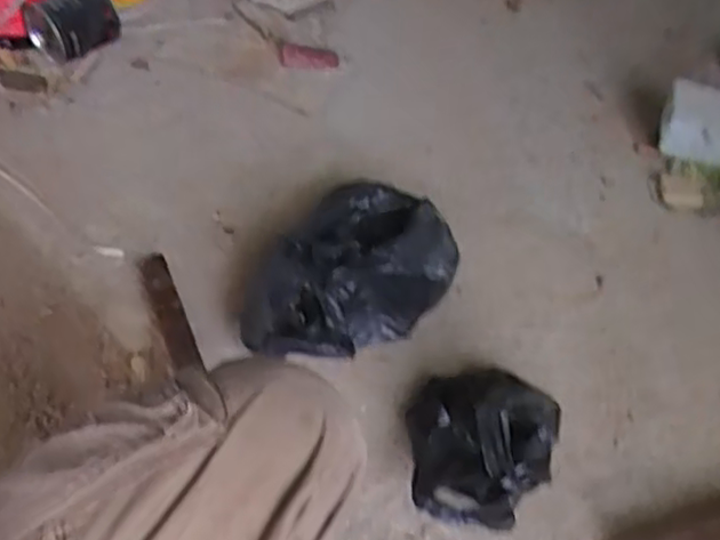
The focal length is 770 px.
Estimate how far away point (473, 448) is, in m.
0.73
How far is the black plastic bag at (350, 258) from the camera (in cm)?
93.7
